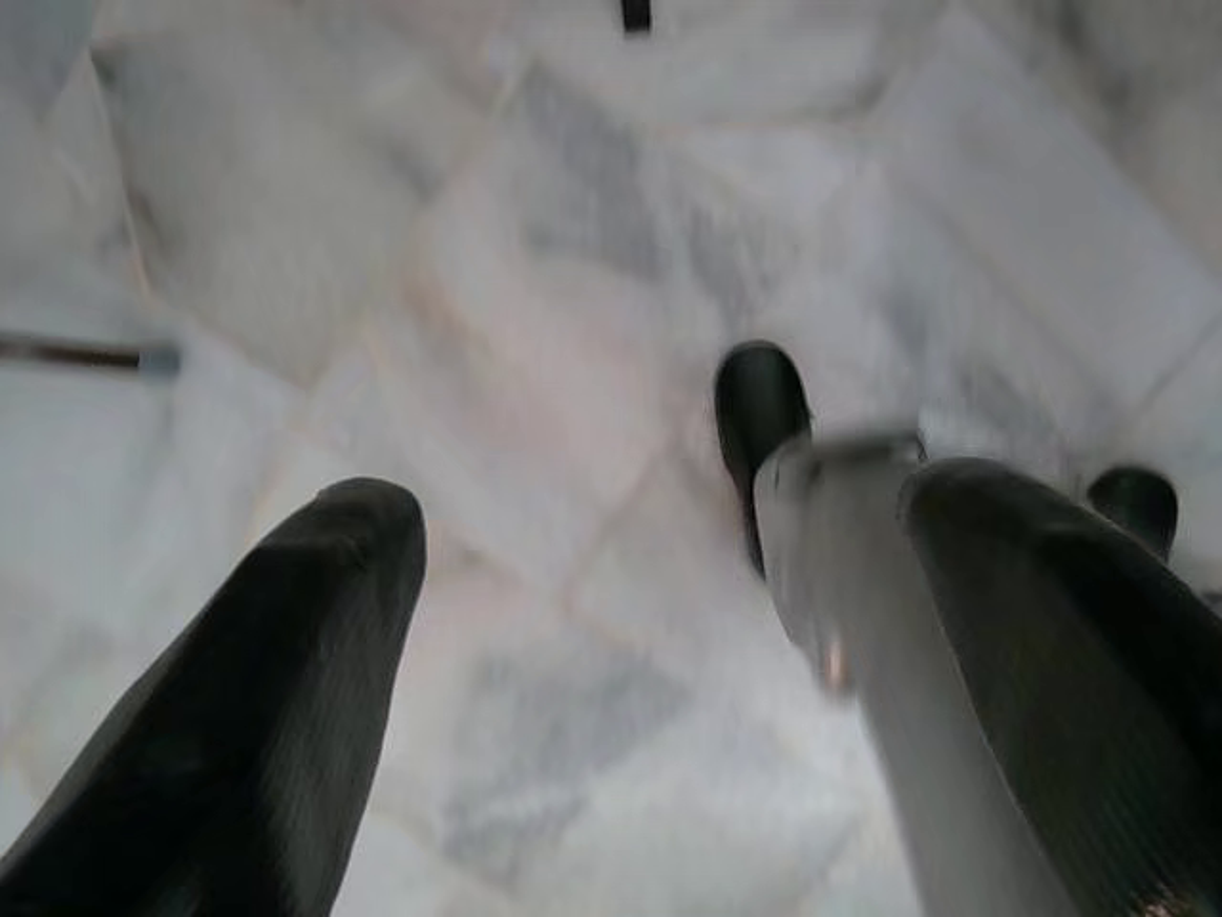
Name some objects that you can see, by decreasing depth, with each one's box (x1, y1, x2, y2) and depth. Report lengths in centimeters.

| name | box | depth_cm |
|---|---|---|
| black shoe | [714, 342, 810, 575] | 58.6 |
| black shoe | [1086, 466, 1178, 560] | 58.5 |

